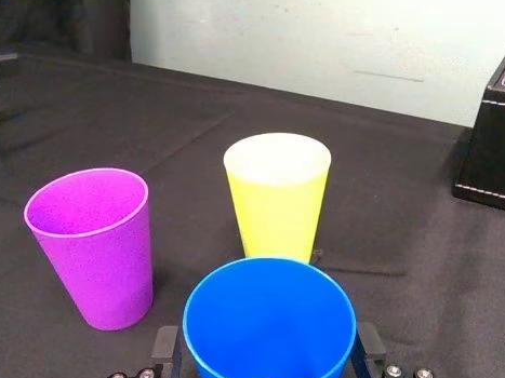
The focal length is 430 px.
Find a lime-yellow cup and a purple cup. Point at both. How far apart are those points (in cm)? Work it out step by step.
Lime-yellow cup: pixel (277, 197), depth ~ 23.4 cm
Purple cup: pixel (95, 244), depth ~ 20.5 cm
Offset across the image ~ 9.3 cm
Depth offset = 23.4 - 20.5 = 2.9 cm
Distance = sqrt(offset across the image**2 + depth offset**2) = sqrt(9.3**2 + 2.9**2) = 9.7 cm
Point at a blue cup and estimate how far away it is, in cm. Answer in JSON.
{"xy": [269, 305], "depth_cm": 18.4}
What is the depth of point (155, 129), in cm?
48.8
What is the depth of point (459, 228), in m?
0.324
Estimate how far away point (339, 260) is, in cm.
29.9
